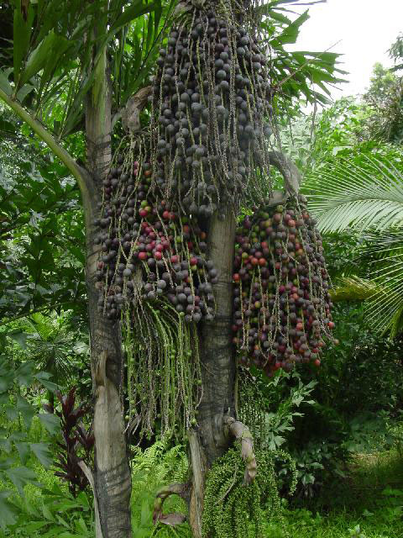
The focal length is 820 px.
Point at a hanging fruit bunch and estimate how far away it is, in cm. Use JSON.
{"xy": [280, 288], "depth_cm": 307.2}
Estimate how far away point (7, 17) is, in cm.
392.8
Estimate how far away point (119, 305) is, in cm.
297.8
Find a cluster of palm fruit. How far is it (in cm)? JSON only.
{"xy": [209, 113], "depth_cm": 289.4}
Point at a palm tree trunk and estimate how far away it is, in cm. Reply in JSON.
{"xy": [214, 368], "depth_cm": 319.2}
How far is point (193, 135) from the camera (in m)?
2.898
